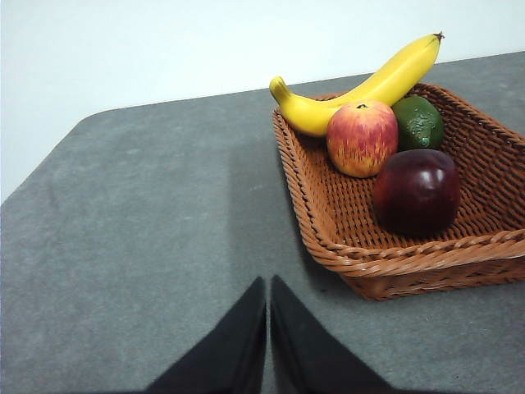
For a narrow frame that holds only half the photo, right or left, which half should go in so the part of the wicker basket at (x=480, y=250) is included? right
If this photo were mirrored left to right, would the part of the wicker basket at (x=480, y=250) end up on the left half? yes
